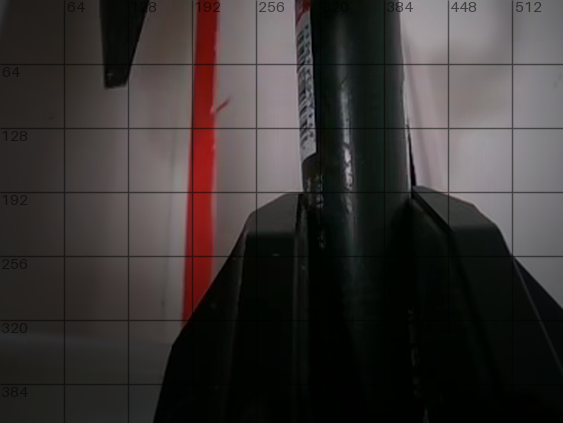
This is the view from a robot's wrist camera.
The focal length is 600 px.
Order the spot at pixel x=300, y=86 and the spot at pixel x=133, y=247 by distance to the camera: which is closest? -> The spot at pixel x=300, y=86.
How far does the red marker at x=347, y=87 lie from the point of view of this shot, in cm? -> 9.2cm.
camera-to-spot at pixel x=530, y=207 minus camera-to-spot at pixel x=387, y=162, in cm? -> 4.6cm.
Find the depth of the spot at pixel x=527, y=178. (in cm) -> 13.9cm.
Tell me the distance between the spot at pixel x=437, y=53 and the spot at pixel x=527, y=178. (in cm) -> 5.0cm.
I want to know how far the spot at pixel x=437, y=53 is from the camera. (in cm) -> 16.9cm.
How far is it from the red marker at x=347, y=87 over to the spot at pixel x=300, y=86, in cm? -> 1.1cm.
